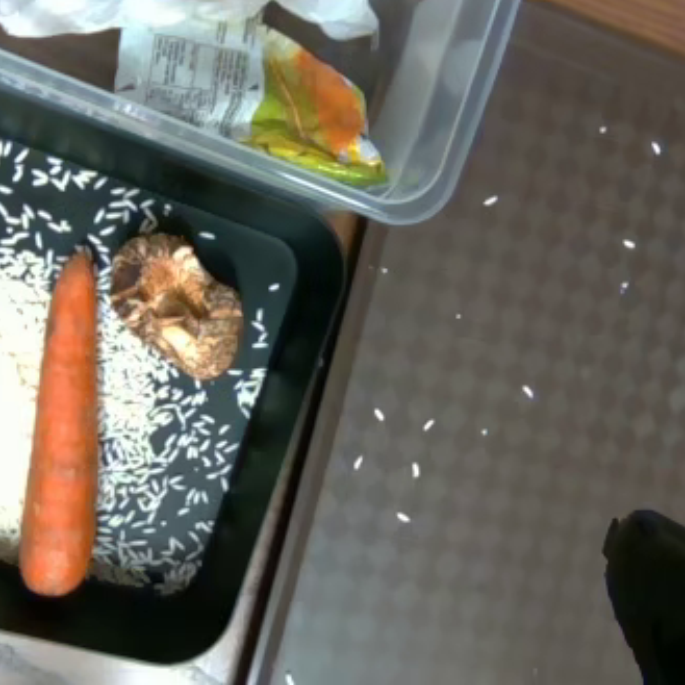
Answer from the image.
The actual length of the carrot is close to 134 mm.
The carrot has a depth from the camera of 263 mm.
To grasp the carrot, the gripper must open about 23 mm.
